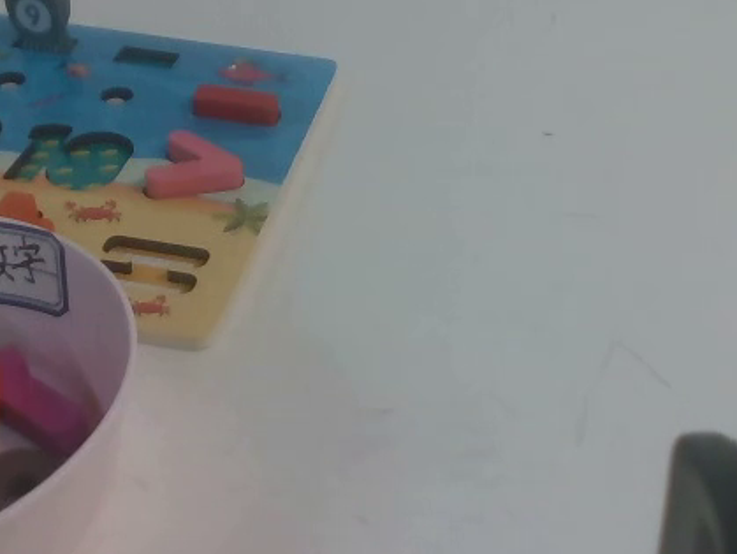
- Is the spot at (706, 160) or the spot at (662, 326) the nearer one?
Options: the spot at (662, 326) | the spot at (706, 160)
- the spot at (662, 326)
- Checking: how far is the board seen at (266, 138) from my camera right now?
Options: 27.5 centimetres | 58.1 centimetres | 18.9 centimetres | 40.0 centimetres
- 40.0 centimetres
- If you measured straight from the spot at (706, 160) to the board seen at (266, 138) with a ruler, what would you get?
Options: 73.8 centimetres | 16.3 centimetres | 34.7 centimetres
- 16.3 centimetres
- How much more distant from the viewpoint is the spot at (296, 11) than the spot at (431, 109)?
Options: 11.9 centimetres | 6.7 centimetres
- 6.7 centimetres
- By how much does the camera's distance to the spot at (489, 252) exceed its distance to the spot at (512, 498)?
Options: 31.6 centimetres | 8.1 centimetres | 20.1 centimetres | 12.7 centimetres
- 8.1 centimetres
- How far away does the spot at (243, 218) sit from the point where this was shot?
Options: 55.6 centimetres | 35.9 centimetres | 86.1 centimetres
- 35.9 centimetres
